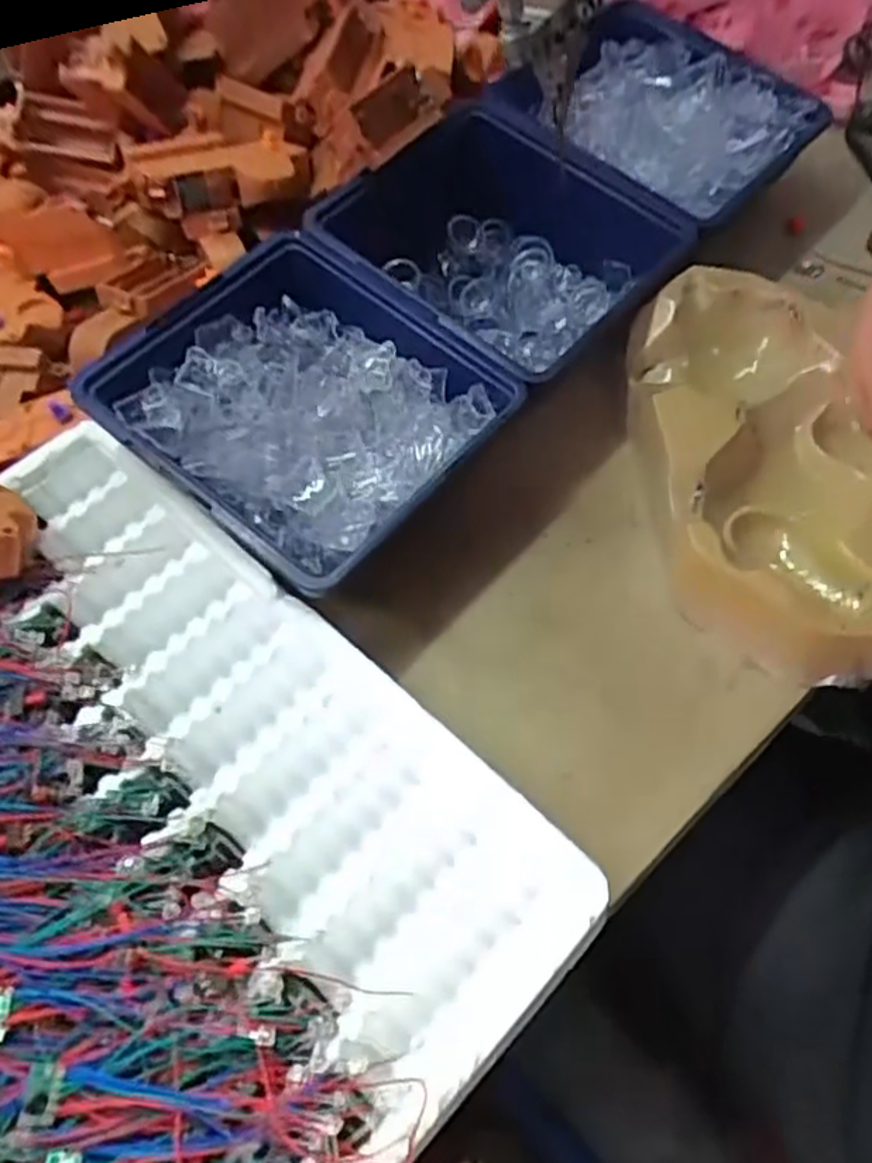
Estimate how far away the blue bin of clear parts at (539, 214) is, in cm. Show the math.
Edge pixels: (306, 219), (695, 243)
Physical span ≈ 21.6 cm
Apparent span = sqrt((695 - 306)^2 + (243 - 219)^2) = 390 px
Focal length ≈ 830 px
Depth = focal length * physical span / apparent span = 830 * 21.6 / 390 = 46.0 cm
